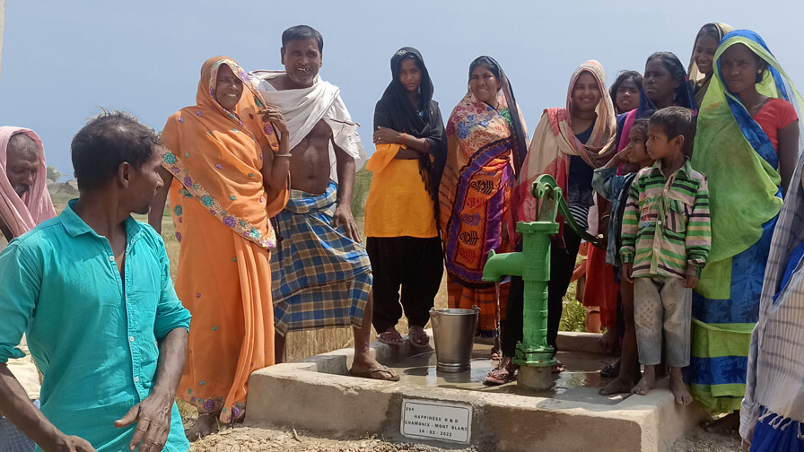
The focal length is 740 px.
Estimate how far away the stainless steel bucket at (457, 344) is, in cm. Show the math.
Opposite edges: (454, 308), (454, 372)
Real size ≈ 36.7 cm
Apparent size = 372 - 308 = 64 px
Depth = focal length × real size / apparent size = 740 × 36.7 / 64 = 424.3 cm
